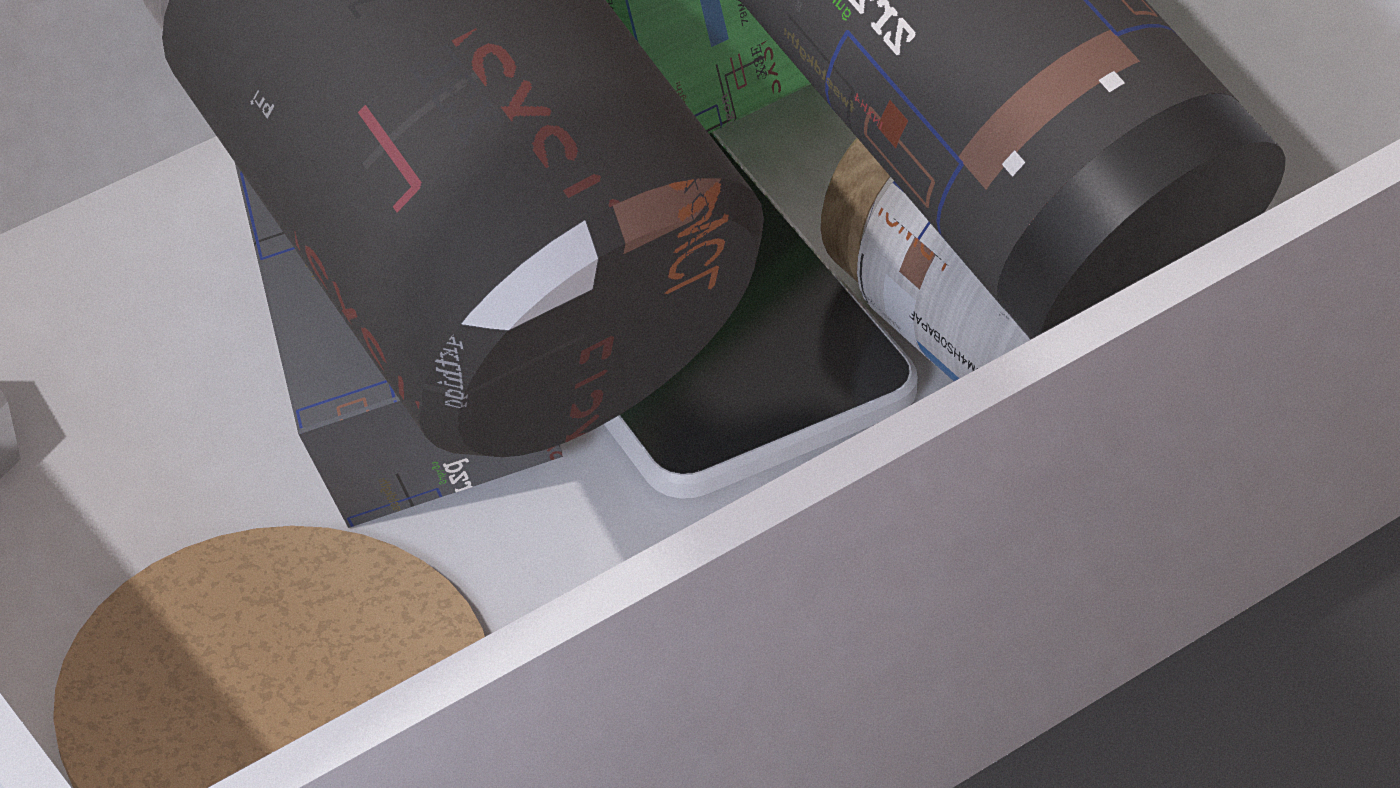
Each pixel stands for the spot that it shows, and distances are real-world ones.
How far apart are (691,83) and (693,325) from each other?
115mm

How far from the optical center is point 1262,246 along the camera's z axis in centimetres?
70.0

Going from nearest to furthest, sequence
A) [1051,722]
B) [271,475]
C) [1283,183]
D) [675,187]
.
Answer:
[675,187] → [1051,722] → [271,475] → [1283,183]

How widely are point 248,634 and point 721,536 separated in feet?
0.572

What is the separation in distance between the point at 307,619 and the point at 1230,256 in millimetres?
233

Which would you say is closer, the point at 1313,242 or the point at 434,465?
the point at 1313,242

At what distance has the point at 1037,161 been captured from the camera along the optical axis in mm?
714

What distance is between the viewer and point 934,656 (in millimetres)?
713

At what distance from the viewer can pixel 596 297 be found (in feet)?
2.306

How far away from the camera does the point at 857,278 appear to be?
838 millimetres

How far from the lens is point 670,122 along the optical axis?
27.99 inches

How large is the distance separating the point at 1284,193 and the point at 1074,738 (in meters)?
0.189

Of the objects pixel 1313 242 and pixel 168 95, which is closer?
pixel 1313 242

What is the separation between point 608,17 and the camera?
0.731 m

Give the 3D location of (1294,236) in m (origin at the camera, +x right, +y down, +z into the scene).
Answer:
(0.125, -0.033, 0.702)

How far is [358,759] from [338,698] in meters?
0.156

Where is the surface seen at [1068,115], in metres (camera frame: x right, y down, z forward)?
(0.079, -0.059, 0.714)

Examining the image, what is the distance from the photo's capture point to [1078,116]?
713 mm

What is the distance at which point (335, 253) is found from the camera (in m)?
0.715

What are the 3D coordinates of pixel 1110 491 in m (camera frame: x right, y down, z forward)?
(0.088, 0.021, 0.717)

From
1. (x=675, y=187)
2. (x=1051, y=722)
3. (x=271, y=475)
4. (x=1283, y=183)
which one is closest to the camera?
(x=675, y=187)

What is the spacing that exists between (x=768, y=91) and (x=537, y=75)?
16.3 centimetres
